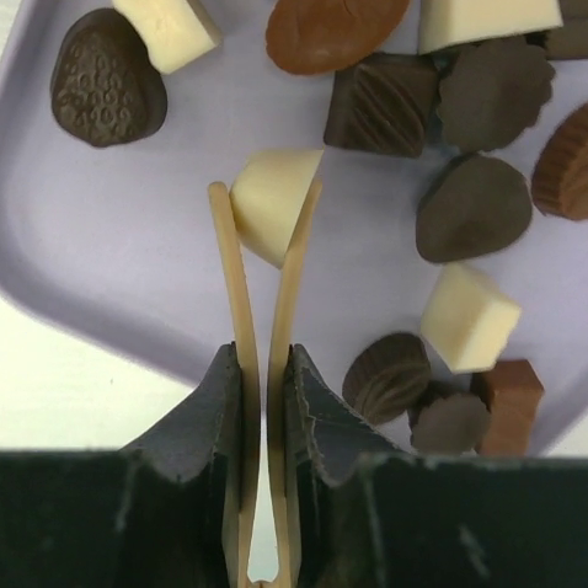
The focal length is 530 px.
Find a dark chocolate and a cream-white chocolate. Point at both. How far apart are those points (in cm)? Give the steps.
Dark chocolate: at (477, 207), depth ~ 14.9 cm
Cream-white chocolate: at (470, 317), depth ~ 16.2 cm
Gap across the image ~ 3.2 cm
Depth gap = 16.2 - 14.9 = 1.3 cm
Distance = sqrt(gap across the image**2 + depth gap**2) = sqrt(3.2**2 + 1.3**2) = 3.5 cm
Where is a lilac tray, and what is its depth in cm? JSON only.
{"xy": [86, 219], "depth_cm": 16.2}
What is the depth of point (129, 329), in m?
0.178
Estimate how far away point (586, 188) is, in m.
0.152
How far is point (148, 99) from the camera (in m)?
0.137
